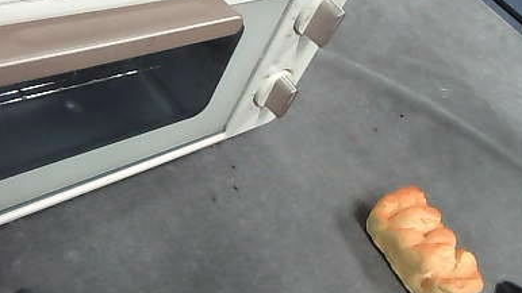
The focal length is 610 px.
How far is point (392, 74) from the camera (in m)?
0.710
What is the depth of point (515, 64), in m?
0.862
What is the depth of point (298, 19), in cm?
41.8
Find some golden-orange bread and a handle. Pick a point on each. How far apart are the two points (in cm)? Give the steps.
Golden-orange bread: at (440, 273), depth ≈ 47.4 cm
Handle: at (7, 54), depth ≈ 23.7 cm
Gap in the image plane ≈ 26.6 cm
Depth gap = 47.4 - 23.7 = 23.7 cm
Total distance = sqrt(gap in the image plane^2 + depth gap^2) = sqrt(26.6^2 + 23.7^2) = 35.6 cm
